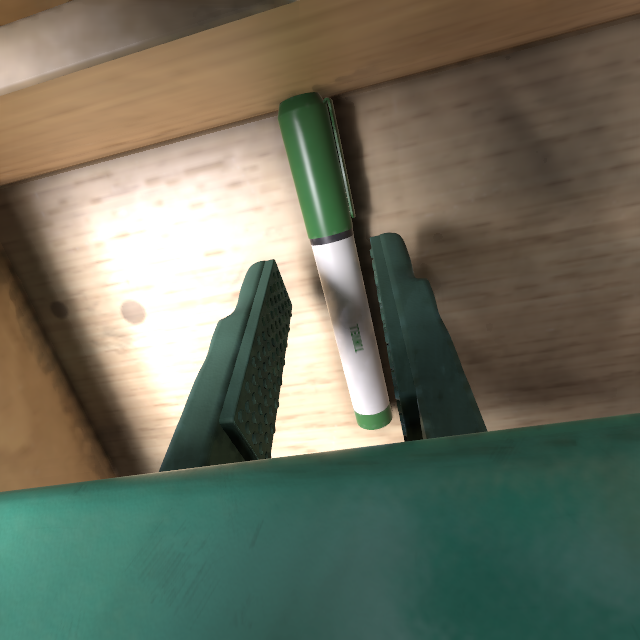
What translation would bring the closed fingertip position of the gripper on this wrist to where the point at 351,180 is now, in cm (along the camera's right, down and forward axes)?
(0.9, -3.0, -0.1)

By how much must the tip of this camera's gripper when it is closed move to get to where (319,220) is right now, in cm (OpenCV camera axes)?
(-0.4, -1.1, -1.1)

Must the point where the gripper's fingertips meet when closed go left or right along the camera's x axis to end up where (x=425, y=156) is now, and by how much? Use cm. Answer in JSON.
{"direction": "right", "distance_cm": 3.6}

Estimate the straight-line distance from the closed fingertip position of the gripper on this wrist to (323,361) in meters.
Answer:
0.053

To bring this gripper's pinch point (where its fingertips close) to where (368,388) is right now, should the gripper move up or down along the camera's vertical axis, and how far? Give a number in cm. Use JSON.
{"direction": "down", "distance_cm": 5.4}

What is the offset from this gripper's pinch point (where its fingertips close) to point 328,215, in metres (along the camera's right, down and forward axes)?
(0.000, -0.013, -0.012)

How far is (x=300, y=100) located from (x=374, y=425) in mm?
131

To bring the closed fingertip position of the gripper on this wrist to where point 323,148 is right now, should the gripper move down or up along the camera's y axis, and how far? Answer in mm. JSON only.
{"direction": "up", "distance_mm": 34}

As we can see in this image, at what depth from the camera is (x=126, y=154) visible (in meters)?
0.148

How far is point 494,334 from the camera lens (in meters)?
0.160

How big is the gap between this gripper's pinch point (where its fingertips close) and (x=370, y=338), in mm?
38

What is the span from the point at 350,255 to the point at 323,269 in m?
0.012

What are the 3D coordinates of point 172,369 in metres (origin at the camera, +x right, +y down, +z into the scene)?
(-0.074, 0.025, 0.184)

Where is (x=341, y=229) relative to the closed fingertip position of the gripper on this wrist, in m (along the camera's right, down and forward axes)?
(0.004, -0.009, -0.010)

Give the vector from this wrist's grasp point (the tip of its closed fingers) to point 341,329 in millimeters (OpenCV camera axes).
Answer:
(5, 29, 5)

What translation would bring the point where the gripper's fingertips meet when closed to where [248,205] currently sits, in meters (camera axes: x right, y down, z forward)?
(-0.033, -0.022, 0.007)

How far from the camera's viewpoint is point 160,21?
0.064 metres

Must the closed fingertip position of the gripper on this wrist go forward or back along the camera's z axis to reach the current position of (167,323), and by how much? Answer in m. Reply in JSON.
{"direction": "forward", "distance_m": 0.031}

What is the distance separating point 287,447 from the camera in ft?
0.638

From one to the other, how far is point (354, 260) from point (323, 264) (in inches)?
0.48
